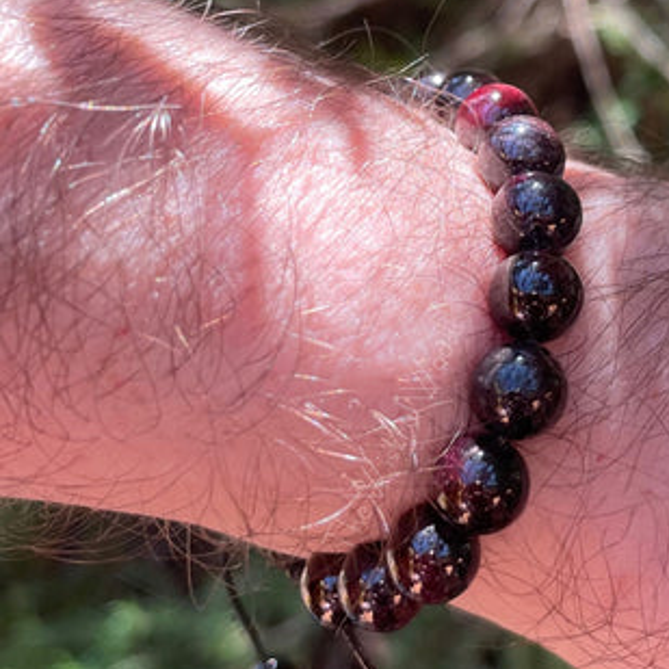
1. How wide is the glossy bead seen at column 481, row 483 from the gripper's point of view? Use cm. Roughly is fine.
1 cm
